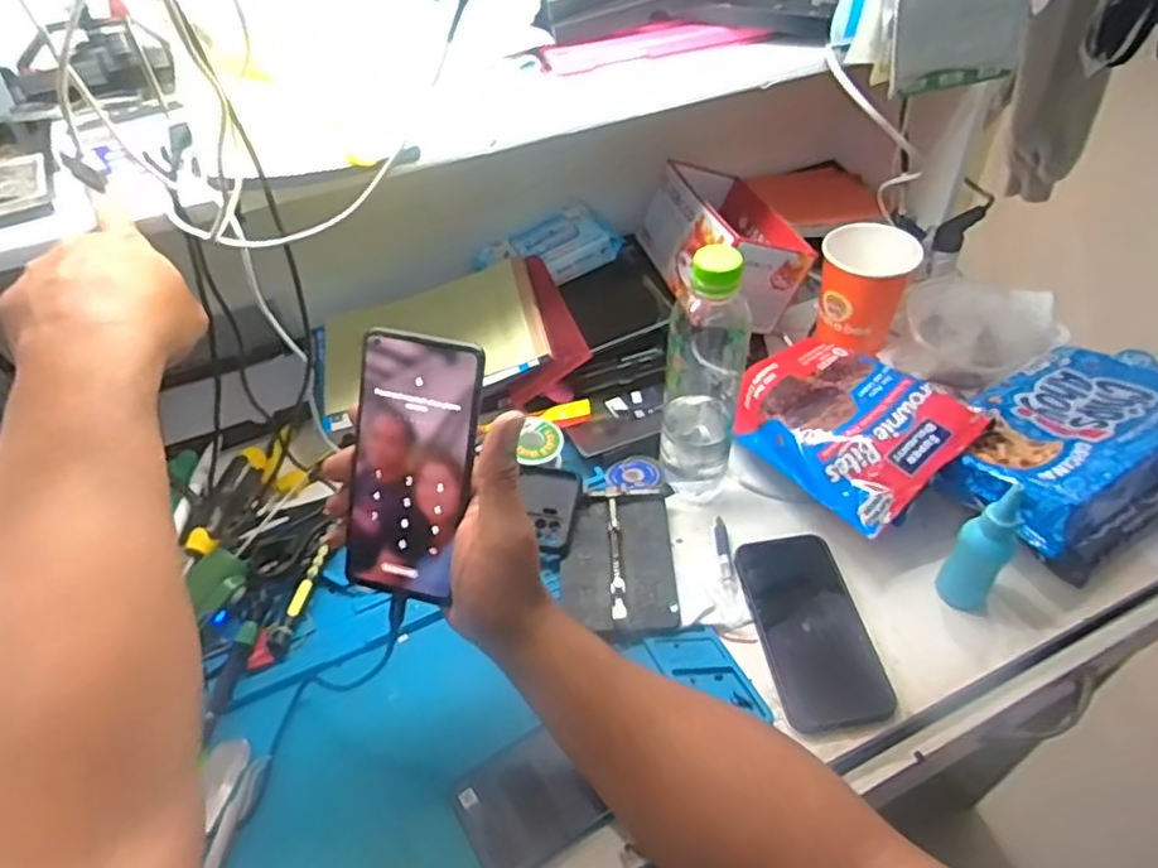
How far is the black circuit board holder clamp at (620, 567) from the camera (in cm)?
58.7
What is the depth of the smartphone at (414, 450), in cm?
42.7
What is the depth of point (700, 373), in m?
0.54
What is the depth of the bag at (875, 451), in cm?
64.4
